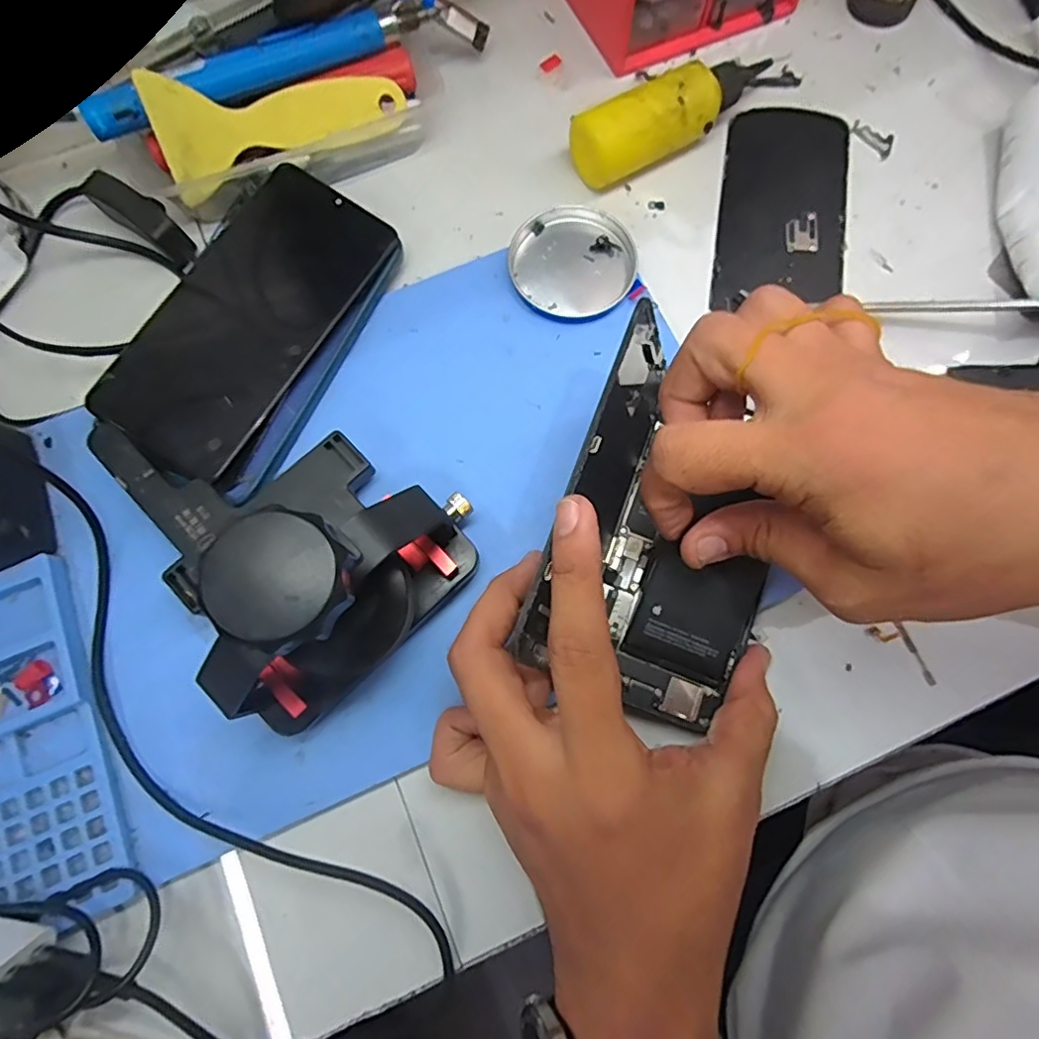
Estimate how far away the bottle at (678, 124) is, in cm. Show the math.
Edge pixels: (571, 161), (772, 61)
Actual size ≈ 12.3 cm
Size in the image = √((772 - 571)² + (161 - 61)²) = 225 px
Focal length ≈ 590 px
Distance from the camera = focal length × actual size / size in the image = 590 × 12.3 / 225 = 32.3 cm
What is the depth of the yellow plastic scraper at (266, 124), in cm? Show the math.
Edge pixels: (168, 169), (396, 82)
Actual size ≈ 12.8 cm
Size in the image = √((396 - 168)² + (169 - 82)²) = 244 px
Distance from the camera = focal length × actual size / size in the image = 590 × 12.8 / 244 = 31.0 cm
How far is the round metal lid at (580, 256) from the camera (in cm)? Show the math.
Edge pixels: (507, 263), (637, 263)
Actual size ≈ 6.8 cm
Size in the image = 637 - 507 = 130 px
Distance from the camera = focal length × actual size / size in the image = 590 × 6.8 / 130 = 30.9 cm
